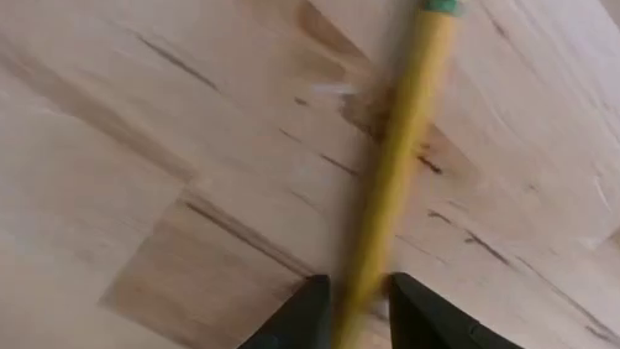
how far left-right is the yellow pencil at (392,171) relative to the hand Answer: 0.7 centimeters right
Which direction, up or down in its own view, must the hand go to point right at the yellow pencil at (392,171)? Answer: up
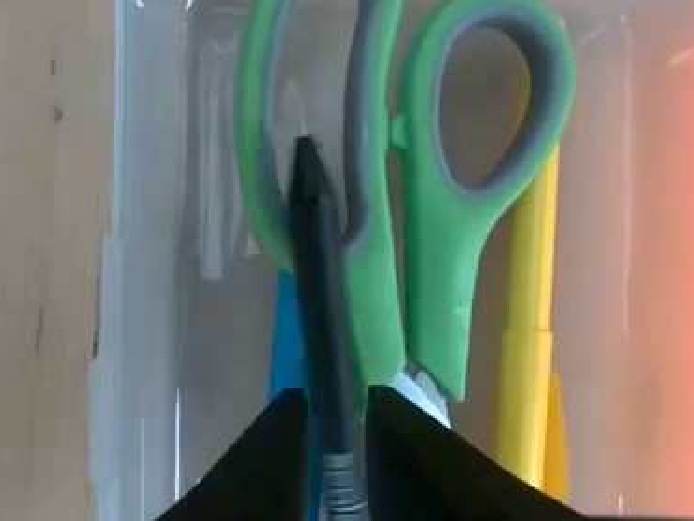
how far left-right is the blue pen at (291,344) relative to the hand Answer: 0.7 centimeters left
Which direction, up or down in its own view, must the hand go to point right at the black pen at (318,290)? Answer: up
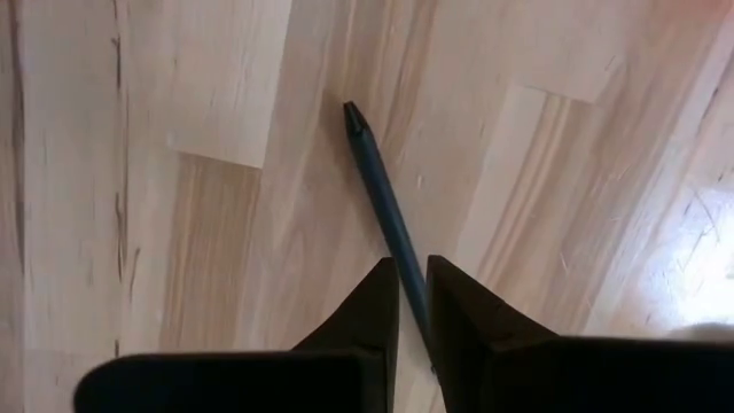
how far left-right is the dark pen at (379,182) relative to the hand Answer: 0.9 centimeters left
Which direction, up or down in its own view, must the hand go to point right at the dark pen at (379,182)? Answer: up
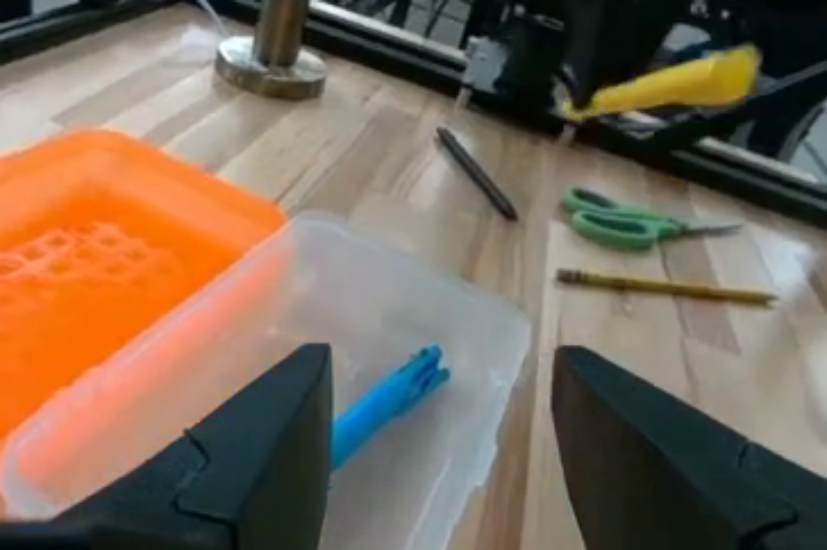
how far left-right is the blue pen at (387,401) relative to the hand Answer: 1.1 centimeters left
Which direction, up or down in its own view, must the hand go to point right at the blue pen at (387,401)? Answer: down
